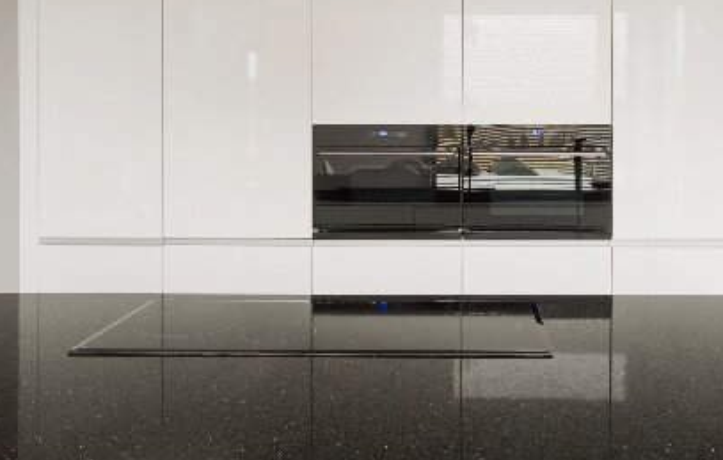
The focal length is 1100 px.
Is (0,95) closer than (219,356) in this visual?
No

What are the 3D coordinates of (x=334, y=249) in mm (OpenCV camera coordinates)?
(-91, 66, 3778)

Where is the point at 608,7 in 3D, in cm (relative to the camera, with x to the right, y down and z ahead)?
(83, -75, 369)

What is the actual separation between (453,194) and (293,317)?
1825 millimetres

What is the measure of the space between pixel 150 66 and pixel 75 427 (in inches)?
104

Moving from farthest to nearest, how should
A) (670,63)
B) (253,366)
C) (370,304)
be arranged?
1. (670,63)
2. (370,304)
3. (253,366)

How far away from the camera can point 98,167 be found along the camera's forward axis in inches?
149

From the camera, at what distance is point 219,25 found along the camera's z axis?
374 cm

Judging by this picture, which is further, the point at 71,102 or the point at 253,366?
the point at 71,102

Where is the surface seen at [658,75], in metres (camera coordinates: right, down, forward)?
(1.00, -0.52, 3.70)

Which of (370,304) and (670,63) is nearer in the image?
(370,304)

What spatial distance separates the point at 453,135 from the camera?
377 centimetres

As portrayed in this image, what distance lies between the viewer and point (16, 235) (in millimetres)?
3849

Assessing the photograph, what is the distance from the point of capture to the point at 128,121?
3.78m

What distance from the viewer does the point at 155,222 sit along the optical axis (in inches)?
150

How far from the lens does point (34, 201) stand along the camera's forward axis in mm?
3814

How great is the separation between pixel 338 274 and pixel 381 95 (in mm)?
631

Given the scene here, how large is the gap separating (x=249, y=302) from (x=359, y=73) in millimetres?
1676

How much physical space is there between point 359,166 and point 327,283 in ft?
1.37

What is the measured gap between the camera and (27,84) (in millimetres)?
3780

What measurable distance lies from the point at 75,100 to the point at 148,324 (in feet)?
6.63

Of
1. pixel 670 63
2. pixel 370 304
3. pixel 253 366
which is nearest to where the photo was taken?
pixel 253 366

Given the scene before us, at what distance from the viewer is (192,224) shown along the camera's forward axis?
12.5 feet
